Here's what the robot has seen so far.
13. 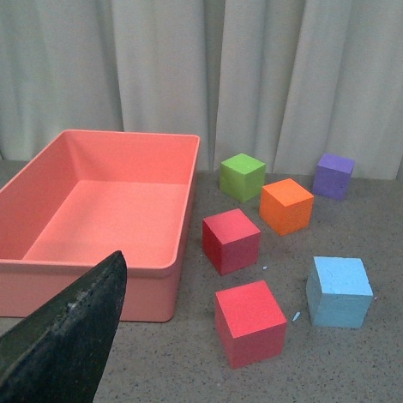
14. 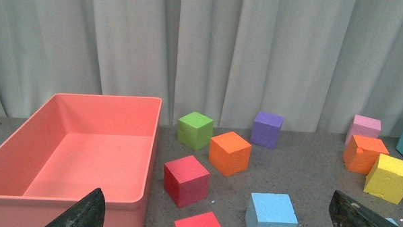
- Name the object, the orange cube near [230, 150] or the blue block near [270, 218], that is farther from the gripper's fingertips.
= orange cube
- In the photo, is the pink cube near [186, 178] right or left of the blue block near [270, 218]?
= left
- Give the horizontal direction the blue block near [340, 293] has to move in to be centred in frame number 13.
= left
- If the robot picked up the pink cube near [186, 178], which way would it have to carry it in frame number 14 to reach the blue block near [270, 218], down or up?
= down
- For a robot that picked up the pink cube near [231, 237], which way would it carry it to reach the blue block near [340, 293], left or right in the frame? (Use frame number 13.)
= right
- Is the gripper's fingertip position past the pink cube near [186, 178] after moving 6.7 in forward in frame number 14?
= Nope.
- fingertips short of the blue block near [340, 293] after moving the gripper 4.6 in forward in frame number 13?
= Yep.
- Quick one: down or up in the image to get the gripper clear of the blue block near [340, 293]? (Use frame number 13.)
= up
